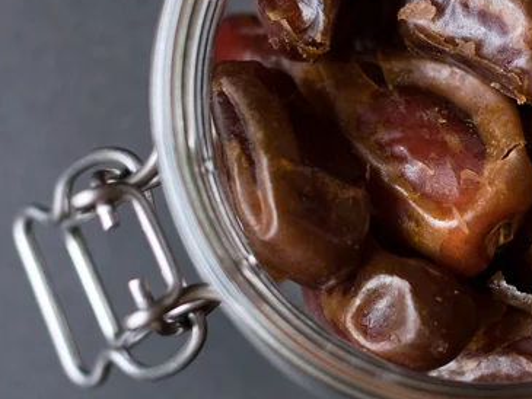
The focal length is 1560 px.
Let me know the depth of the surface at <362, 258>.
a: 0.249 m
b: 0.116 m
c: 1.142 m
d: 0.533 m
a
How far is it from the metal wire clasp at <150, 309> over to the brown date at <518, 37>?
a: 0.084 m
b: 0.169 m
a
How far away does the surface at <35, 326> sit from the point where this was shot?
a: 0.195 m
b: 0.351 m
b
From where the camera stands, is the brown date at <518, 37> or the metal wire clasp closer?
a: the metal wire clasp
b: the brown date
b
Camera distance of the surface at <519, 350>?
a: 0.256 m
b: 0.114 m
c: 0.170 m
a
